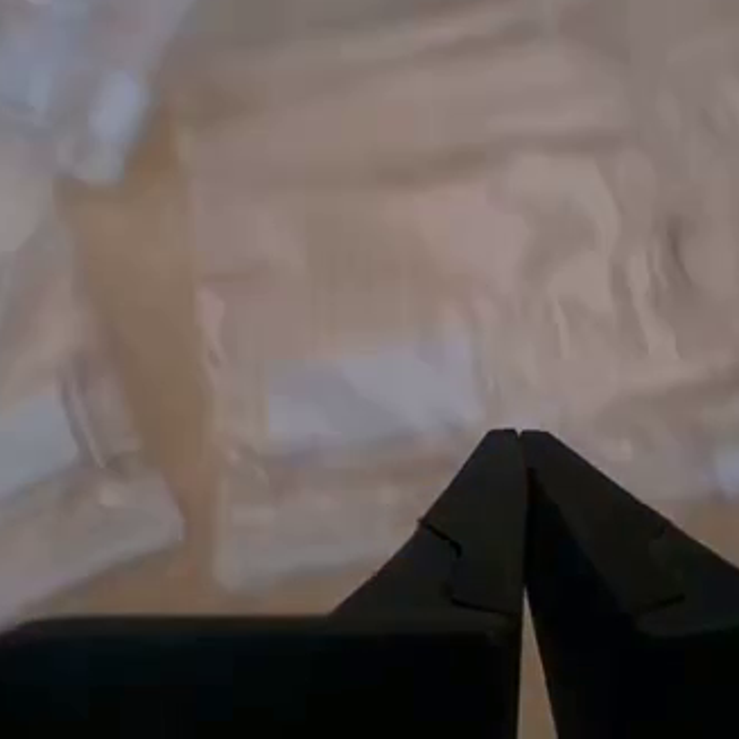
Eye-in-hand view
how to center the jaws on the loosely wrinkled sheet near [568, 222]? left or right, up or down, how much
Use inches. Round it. right 1 in and up 1 in
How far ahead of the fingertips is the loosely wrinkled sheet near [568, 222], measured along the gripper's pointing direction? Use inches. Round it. about 3 in
